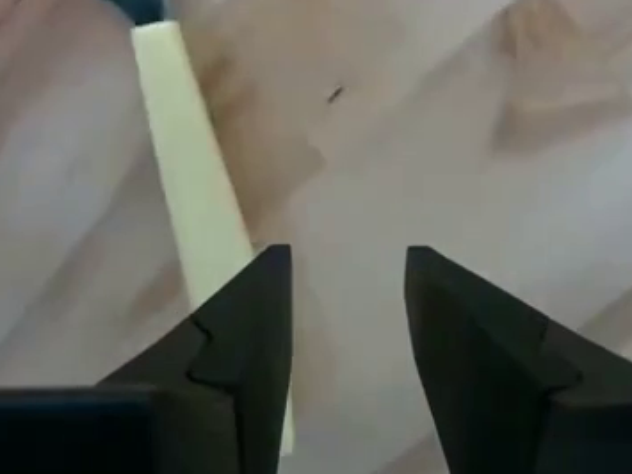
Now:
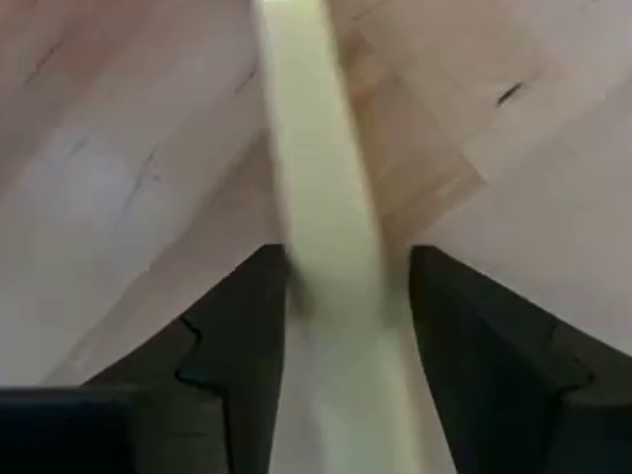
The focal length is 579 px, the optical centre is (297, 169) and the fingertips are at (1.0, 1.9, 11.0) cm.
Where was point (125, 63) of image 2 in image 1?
[52, 85]
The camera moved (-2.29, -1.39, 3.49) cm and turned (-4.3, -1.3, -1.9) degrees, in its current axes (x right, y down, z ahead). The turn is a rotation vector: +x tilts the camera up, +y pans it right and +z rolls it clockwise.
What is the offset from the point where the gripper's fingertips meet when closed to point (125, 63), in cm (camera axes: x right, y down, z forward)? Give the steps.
In image 1: (52, 85)
Lens distortion: small
Corrected for the turn = (52, 85) rotated by (4.3, 1.3, 1.9) degrees = (68, 33)
Shift in x = 68 − 125 = -57 px
Pixels from centre = 68 − 297 = -229 px
Depth = (focal length × move right − pixels from centre × move ahead) / shift = (579 × (-2.29) − (-229) × 3.49) / (-57) = (-1325.91 − (-799.21)) / (-57) = -526.7 / (-57) = 9.2 cm
Right of the camera = (x − centre x) × depth / focal length = (125 − 297) × 9.2 / 579 = -2.7 cm
Down from the camera = (y − centre y) × depth / focal length = (63 − 169) × 9.2 / 579 = -1.7 cm
Offset = (right, down, depth) − fingertips = (-2.7, -1.7, 9.2) − (1.0, 1.9, 11.0) = (-3.7, -3.6, -1.8) cm
Would closing now pinch that exact spot? no
